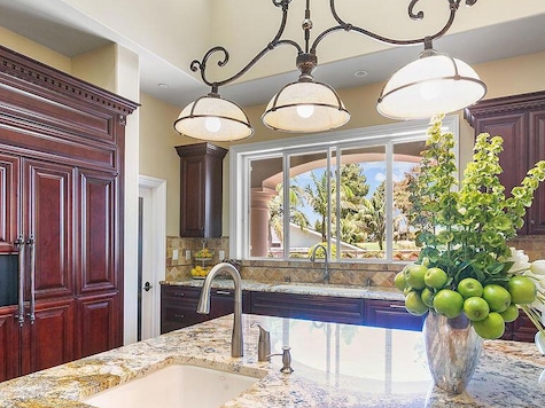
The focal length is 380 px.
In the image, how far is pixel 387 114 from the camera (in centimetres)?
180

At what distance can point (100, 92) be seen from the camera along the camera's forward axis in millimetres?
3197

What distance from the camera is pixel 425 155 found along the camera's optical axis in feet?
3.58

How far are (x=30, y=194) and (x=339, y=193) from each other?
285cm

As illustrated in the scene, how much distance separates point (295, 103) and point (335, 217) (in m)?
2.78

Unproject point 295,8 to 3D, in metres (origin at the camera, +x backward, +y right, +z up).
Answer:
(-3.85, 0.24, 1.93)

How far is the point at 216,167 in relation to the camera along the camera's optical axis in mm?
4868

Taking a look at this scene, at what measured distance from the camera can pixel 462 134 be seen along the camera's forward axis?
355cm

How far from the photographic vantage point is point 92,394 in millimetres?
1237

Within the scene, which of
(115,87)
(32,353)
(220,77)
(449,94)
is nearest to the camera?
(449,94)

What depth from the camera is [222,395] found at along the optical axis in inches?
55.5

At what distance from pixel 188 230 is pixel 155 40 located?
211 centimetres

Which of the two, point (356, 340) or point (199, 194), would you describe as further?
point (199, 194)

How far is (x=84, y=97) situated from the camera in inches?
123

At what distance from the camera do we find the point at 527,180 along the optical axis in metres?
0.99

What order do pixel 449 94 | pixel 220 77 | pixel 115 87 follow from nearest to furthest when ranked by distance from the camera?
pixel 449 94 → pixel 115 87 → pixel 220 77

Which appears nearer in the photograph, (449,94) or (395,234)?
(449,94)

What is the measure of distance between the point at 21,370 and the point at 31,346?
0.50 feet

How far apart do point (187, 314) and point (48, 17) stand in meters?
2.98

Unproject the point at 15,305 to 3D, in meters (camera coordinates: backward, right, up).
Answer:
(-2.60, -1.65, -0.66)

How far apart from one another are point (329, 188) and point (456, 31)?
1992 millimetres

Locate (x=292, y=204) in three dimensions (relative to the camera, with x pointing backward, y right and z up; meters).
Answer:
(-4.63, 0.25, -0.01)
